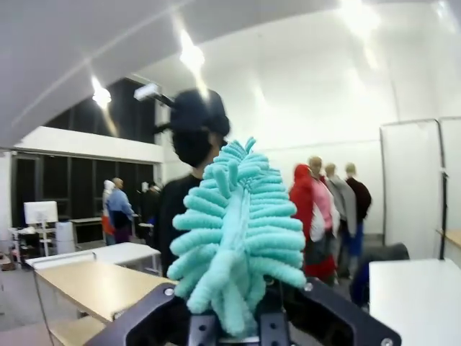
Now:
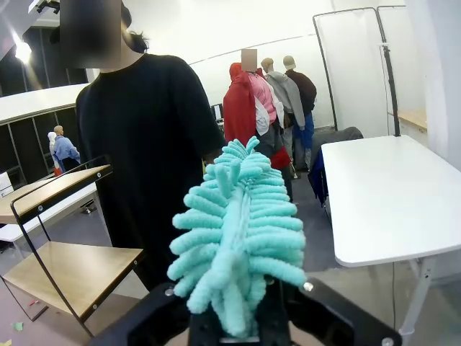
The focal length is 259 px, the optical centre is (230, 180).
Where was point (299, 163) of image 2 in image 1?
[342, 269]
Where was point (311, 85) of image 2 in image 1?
[368, 195]
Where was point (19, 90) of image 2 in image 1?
[88, 130]
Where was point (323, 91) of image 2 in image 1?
[377, 200]
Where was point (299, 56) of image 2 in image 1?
[360, 163]
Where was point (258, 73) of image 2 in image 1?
[321, 180]
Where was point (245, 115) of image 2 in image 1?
[302, 221]
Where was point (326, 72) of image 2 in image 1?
[384, 182]
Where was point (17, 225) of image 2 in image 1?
[57, 262]
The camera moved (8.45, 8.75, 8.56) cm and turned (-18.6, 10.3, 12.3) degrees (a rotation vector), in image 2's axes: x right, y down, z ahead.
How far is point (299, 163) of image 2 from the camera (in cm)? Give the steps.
In image 1: (342, 269)
Lens distortion: too large to triangulate
Estimated depth ≈ 349.3 cm
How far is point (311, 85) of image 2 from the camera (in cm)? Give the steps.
In image 1: (368, 195)
Lens distortion: too large to triangulate
Estimated depth ≈ 307.4 cm
